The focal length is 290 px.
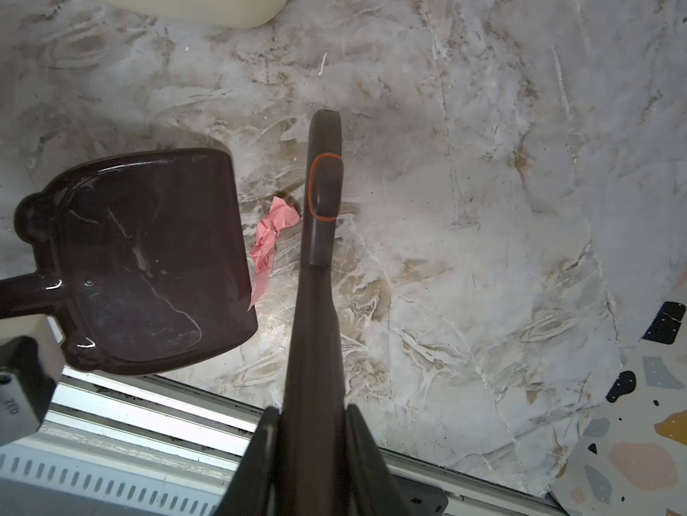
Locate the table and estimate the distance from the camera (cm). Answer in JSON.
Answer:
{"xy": [485, 179], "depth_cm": 30.7}

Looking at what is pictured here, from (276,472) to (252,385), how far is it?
24.1 centimetres

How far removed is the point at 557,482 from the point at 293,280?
0.518m

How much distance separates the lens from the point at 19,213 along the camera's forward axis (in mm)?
163

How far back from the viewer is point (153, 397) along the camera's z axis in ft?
0.877

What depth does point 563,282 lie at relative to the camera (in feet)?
1.178

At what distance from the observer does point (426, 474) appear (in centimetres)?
38.1

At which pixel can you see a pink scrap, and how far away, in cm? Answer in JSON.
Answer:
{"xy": [269, 244], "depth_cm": 26.5}

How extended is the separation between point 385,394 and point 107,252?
0.970 ft

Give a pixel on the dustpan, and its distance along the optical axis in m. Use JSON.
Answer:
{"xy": [145, 262], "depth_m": 0.200}

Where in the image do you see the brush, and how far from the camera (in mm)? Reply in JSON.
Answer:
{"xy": [319, 223], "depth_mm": 146}

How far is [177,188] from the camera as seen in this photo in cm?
20.0

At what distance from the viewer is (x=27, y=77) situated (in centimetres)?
19.2

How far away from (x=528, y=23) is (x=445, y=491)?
496 mm

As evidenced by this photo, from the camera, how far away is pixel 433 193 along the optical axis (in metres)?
0.296

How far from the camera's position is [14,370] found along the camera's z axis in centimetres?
9.8

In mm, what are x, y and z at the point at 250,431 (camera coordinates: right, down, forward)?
(-100, 173, 301)

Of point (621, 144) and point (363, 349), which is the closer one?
point (363, 349)

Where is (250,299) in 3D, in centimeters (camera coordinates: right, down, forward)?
(-8.7, 3.6, 25.9)

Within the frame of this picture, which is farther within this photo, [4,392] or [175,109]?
[175,109]

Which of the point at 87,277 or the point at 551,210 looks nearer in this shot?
the point at 87,277
